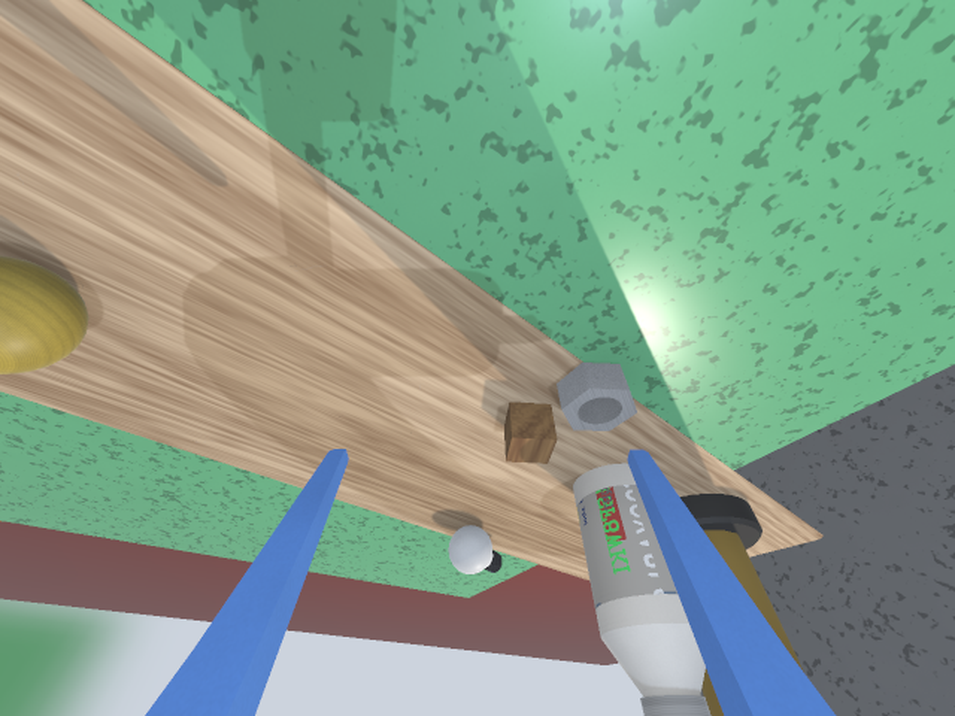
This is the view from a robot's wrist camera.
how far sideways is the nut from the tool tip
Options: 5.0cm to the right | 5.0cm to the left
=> 5.0cm to the right
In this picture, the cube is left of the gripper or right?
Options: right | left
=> right
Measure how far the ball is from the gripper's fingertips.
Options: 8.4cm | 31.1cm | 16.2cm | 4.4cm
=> 16.2cm
